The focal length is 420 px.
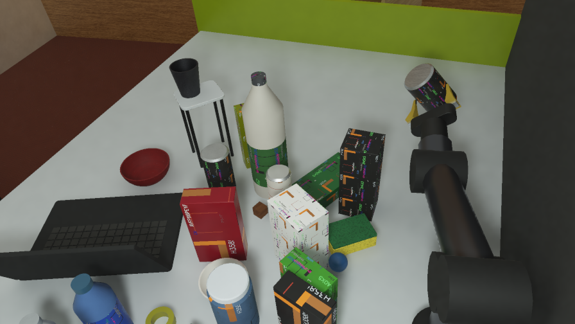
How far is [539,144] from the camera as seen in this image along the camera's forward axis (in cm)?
72.7

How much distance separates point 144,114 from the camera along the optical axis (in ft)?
4.298

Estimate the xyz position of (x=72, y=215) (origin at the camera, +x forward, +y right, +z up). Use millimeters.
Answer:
(991, -508, -126)

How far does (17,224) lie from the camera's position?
3.277ft

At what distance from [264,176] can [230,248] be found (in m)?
0.188

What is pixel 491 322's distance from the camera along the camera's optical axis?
1.660 ft

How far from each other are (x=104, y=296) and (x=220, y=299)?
0.638ft

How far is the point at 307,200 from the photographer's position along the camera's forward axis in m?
0.765

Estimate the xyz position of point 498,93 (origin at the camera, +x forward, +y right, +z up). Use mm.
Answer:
(1272, 640, 207)

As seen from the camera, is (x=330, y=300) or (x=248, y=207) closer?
(x=330, y=300)

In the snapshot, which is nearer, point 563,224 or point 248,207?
point 563,224

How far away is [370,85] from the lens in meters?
1.349

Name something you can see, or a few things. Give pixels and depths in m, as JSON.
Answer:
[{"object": "laptop", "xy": [101, 228], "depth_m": 0.954}, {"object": "box", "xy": [360, 172], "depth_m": 0.852}, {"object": "can", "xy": [427, 86], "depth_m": 0.915}, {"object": "bottle", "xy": [264, 131], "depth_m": 0.870}]

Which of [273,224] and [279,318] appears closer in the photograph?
[279,318]

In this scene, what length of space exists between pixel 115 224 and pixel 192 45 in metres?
0.909

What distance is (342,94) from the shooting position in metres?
1.323

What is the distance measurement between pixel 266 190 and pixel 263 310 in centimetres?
28.9

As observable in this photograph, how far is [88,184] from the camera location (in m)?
1.087
